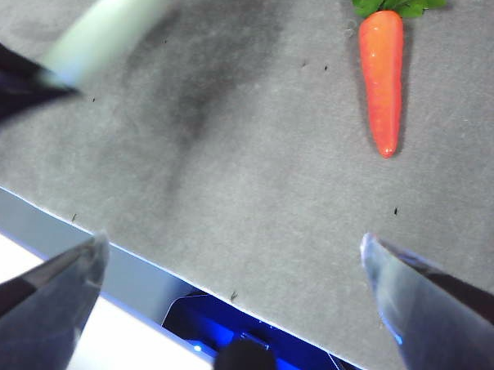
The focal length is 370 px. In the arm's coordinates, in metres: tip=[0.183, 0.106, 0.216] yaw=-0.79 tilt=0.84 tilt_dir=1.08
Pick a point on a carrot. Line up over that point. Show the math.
Carrot: pixel (383, 8)
Spot straight below the gripper: (311, 298)
Offset right in the picture ≈ 0.091 m
Offset up in the picture ≈ 0.259 m
Picture right, in the arm's axes = (cos(yaw), sin(yaw)) = (cos(-0.79), sin(-0.79)) = (0.704, -0.710)
Picture up, in the arm's axes = (-sin(yaw), cos(yaw)) = (0.710, 0.704)
Move = offset right × picture right + offset up × picture up = 0.091 × (0.704, -0.710) + 0.259 × (0.710, 0.704) = (0.248, 0.118) m
Target = tip + move = (0.183, 0.106) + (0.248, 0.118) = (0.431, 0.224) m
Distance to move = √(0.248² + 0.118²) = 0.275 m
Already lined up (within 0.02 m)? 0.275 ≥ 0.02, so no
